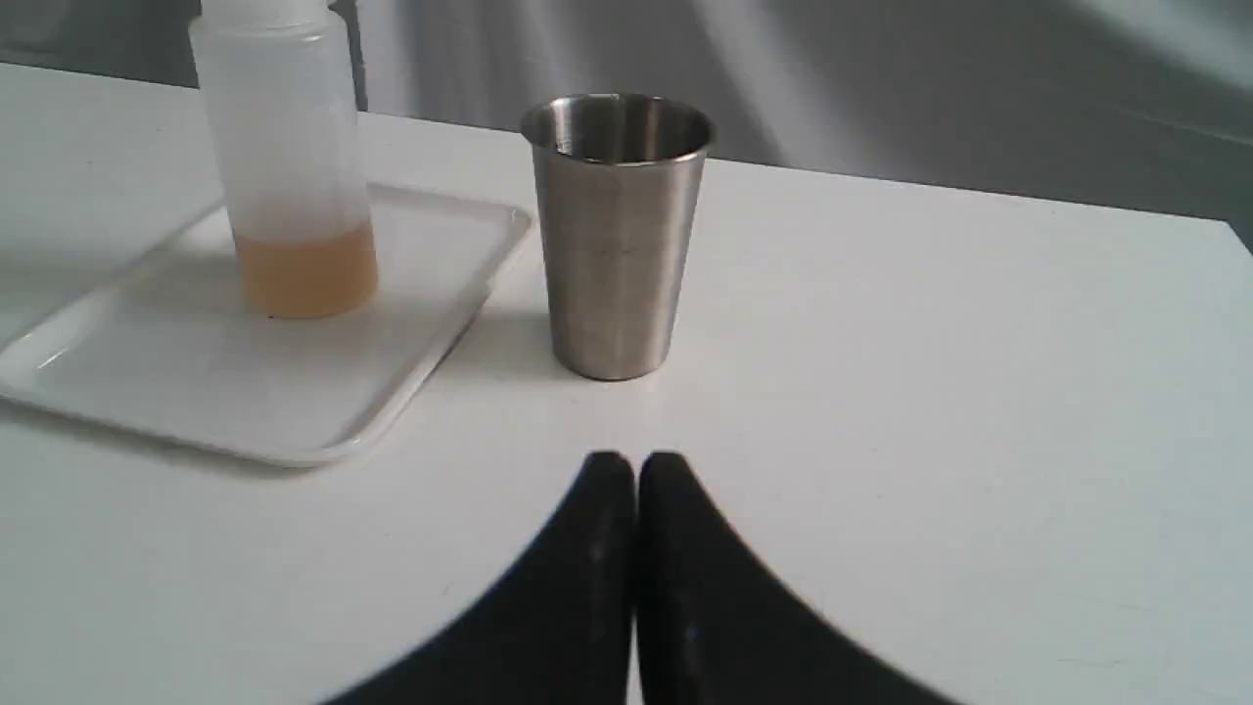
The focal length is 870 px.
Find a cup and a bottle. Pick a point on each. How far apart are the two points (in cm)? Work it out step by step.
Cup: at (614, 234), depth ≈ 41.1 cm
Bottle: at (289, 166), depth ≈ 43.2 cm
Difference across the image ≈ 16.3 cm
Depth difference = 43.2 - 41.1 = 2.1 cm
Total distance = √(difference across the image² + depth difference²) = √(16.3² + 2.1²) = 16.4 cm
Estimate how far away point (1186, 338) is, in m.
0.545
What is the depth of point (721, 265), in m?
0.574
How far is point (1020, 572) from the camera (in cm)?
36.7
